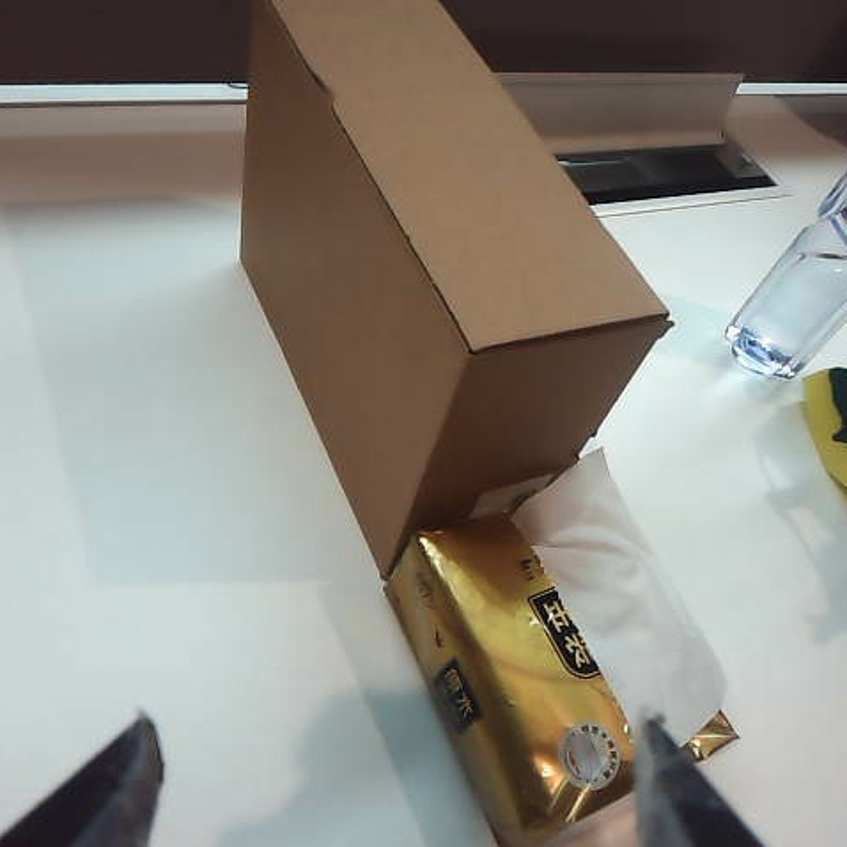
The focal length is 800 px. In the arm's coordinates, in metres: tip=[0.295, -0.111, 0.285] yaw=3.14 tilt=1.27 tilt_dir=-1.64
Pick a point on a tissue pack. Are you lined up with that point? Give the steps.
Tissue pack: pixel (539, 681)
Spot straight below the gripper: below the picture
Gap right in the picture ≈ 0.084 m
Gap up in the picture ≈ 0.111 m
Picture right, in the arm's axes = (cos(yaw), sin(yaw)) = (cos(3.14), sin(3.14)) = (-1.000, 0.002)
Picture up, in the arm's axes = (-sin(yaw), cos(yaw)) = (-0.002, -1.000)
Move = gap right × picture right + gap up × picture up = 0.084 × (-1.000, 0.002) + 0.111 × (-0.002, -1.000) = (-0.084, -0.111) m
Target = tip + move = (0.295, -0.111) + (-0.084, -0.111) = (0.211, -0.222) m
Length of the move = √((-0.084)² + (-0.111)²) = 0.139 m
Lined up (within 0.02 m)? 0.139 ≥ 0.02, so no
